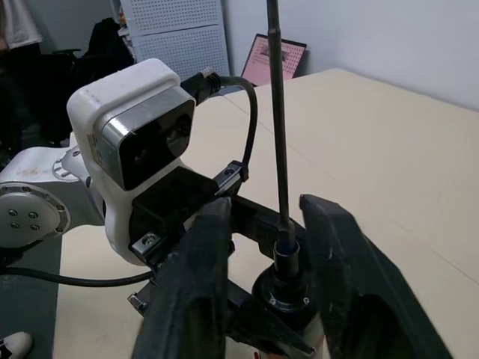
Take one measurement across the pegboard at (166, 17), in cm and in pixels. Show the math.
Real size ≈ 39.3 cm
Edge pixels: (126, 17), (221, 17)
Size in pixels = 221 - 126 = 95 px
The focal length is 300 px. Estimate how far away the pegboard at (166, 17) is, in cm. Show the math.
Depth = focal length · real size / size in pixels = 300 · 39.3 / 95 = 124.1 cm
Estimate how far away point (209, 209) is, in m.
0.088
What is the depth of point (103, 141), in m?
0.114
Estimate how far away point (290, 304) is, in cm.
12.2
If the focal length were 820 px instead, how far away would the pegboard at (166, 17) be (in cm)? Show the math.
Depth = focal length · real size / size in pixels = 820 · 39.3 / 95 = 339.2 cm
